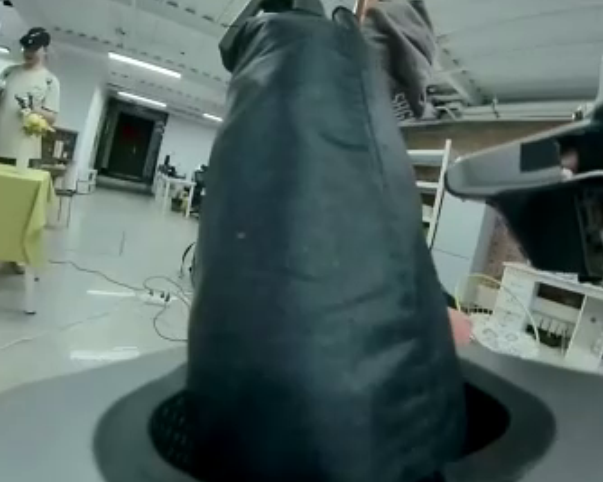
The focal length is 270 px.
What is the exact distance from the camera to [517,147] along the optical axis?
0.421 feet

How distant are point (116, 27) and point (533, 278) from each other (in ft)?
19.695

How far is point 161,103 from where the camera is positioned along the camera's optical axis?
14.091 ft

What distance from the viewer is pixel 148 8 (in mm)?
2253

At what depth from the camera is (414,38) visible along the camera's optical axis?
259 mm

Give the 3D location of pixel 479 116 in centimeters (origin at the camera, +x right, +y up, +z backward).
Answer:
(219.3, 151.5, -273.6)

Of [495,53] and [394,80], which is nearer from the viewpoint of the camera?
[394,80]

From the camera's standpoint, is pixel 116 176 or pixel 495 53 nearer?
pixel 495 53

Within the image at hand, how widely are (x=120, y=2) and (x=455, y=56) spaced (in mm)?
3800

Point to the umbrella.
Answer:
(315,325)

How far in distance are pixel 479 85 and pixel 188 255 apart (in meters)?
3.788

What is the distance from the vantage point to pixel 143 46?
3370mm

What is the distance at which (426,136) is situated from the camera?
357.3 cm

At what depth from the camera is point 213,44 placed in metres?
3.106

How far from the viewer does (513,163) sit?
131mm

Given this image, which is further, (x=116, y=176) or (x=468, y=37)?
(x=116, y=176)

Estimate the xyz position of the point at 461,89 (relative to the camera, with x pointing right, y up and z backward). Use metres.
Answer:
(1.866, 1.761, -2.574)

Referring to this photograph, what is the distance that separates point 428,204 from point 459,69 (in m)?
1.650
